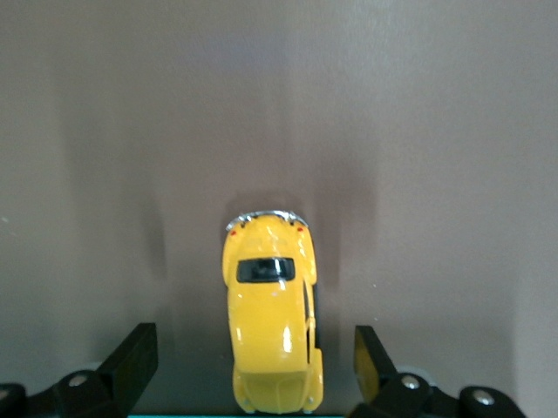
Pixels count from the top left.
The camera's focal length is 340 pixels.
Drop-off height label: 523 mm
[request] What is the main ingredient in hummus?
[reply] Chickpeas
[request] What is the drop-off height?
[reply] 523 mm
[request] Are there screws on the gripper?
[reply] Yes, there are silver screws on the gripper's black fingers.
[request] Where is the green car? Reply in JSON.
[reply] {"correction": "the car is yellow, not green", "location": "between the gripper's two black fingers, at the bottom centre"}
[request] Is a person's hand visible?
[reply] No, there is no hand in the photo.
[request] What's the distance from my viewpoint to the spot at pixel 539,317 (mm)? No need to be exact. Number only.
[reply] 180
